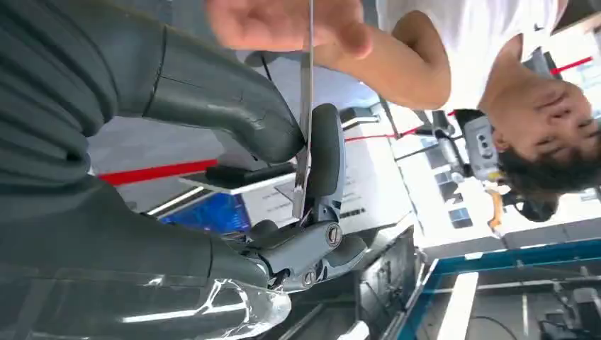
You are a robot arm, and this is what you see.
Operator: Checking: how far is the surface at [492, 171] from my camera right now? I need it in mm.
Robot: It's 1610 millimetres away.
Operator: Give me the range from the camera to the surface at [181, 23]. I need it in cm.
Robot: Around 124.5 centimetres.
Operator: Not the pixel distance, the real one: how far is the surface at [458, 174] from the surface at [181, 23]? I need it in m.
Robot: Just about 1.706 metres.
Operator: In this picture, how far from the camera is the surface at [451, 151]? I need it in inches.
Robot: The surface at [451, 151] sits about 73.2 inches away.
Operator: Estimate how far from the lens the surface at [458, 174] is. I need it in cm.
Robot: It's about 187.7 centimetres away.
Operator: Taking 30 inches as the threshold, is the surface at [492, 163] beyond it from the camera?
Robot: Yes
